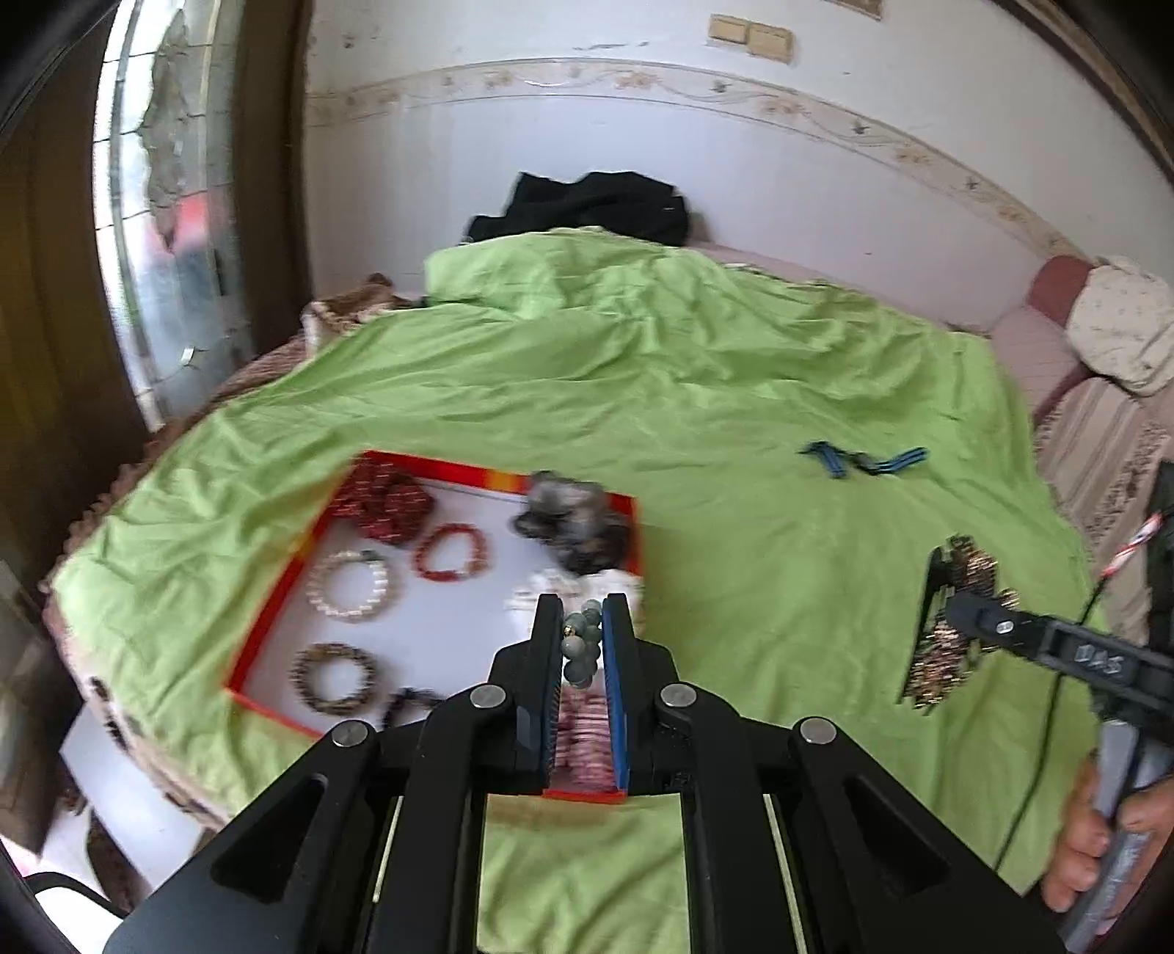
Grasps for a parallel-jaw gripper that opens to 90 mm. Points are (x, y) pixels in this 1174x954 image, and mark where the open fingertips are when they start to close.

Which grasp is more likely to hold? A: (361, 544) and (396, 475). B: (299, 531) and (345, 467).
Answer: A

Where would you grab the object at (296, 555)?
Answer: [[297, 532], [340, 545]]

